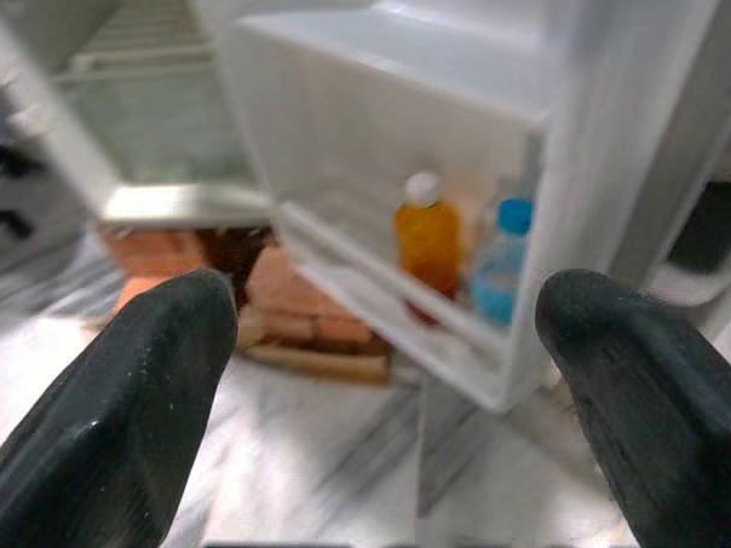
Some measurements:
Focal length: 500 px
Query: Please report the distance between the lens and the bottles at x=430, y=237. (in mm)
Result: ~473 millimetres.
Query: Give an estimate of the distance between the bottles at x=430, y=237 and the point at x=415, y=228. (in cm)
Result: ~1.7 centimetres.
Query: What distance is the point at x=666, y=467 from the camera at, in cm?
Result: ~6.7 centimetres.
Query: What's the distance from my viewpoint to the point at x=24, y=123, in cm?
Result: ~70.7 centimetres.
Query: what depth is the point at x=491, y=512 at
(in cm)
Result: ~71.4 centimetres.
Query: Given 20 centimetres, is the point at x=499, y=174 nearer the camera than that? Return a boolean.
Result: False
